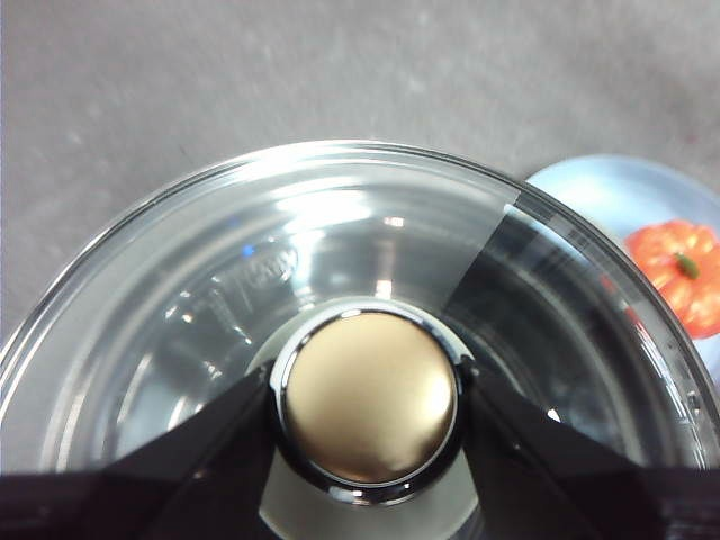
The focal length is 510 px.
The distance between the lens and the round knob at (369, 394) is 10.8 cm.
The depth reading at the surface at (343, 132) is 43.3 cm.
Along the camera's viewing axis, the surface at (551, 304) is 17.8 cm out.
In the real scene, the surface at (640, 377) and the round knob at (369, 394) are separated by 10.6 cm, point to point.
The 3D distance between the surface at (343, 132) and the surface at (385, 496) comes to 36.8 cm.
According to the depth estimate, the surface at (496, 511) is 11.0 cm from the camera.
